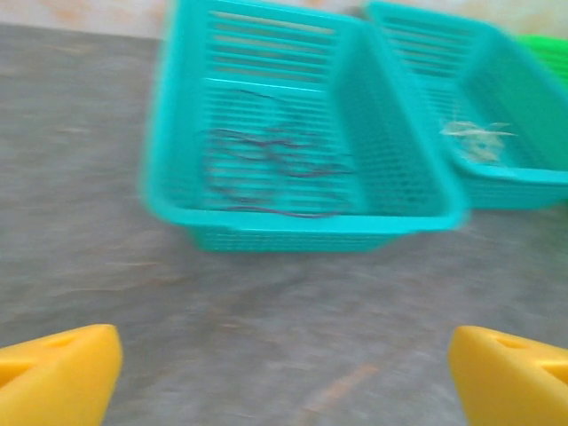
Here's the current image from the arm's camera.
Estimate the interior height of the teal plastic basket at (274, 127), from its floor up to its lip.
About 10.1 centimetres
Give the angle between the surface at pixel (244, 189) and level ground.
About 0°
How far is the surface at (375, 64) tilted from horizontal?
About 75°
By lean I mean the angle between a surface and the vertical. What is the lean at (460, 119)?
About 86°
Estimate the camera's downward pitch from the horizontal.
About 52°
